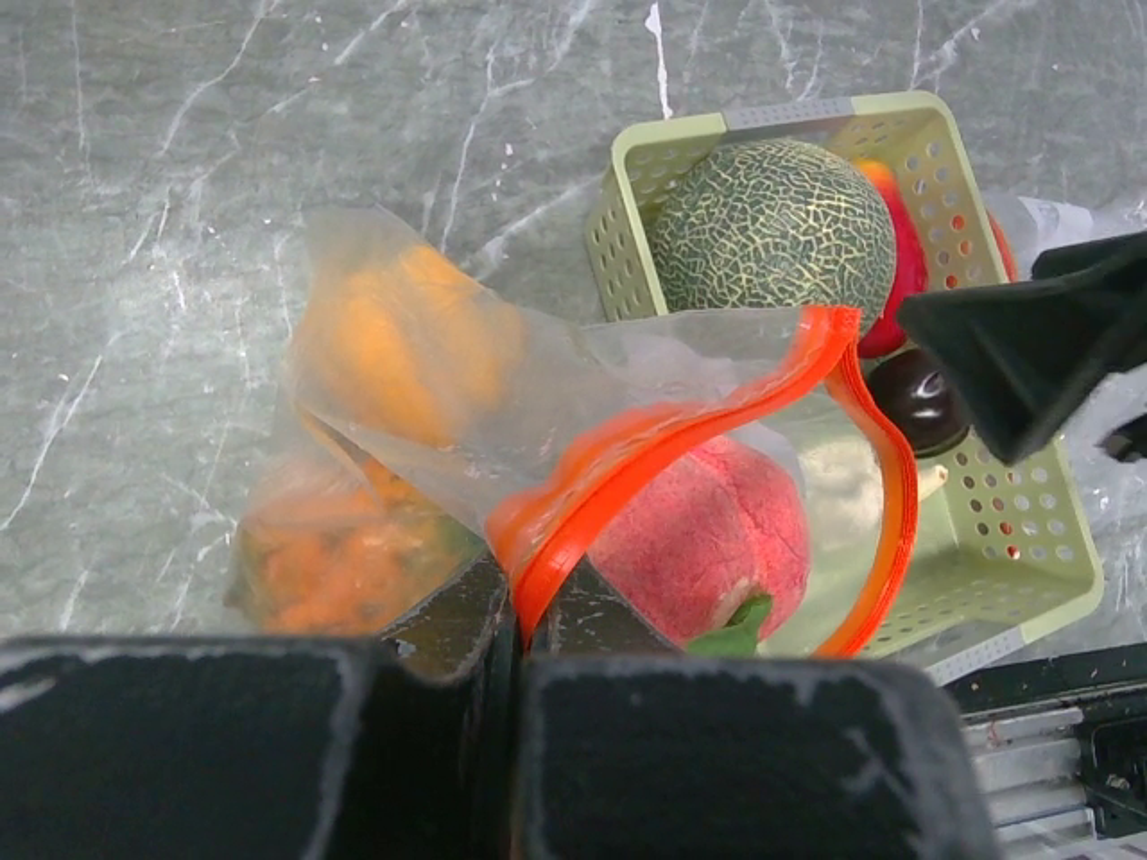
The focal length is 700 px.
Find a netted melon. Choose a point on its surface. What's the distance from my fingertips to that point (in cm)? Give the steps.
Where the fingertips would meet: at (577, 523), depth: about 14.9 cm
Netted melon: at (775, 223), depth: about 29.9 cm
Forward = object depth - fingertip depth = 29.9 - 14.9 = 15.0 cm
Right of the fingertips: about 8.5 cm
Down from the fingertips: about -10.9 cm
Distance = sqrt(forward^2 + right^2 + down^2) = sqrt(15.0^2 + 8.5^2 + (-10.9)^2) = 20.4 cm
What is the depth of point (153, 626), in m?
0.319
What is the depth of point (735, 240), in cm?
30.4
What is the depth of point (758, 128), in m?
0.344
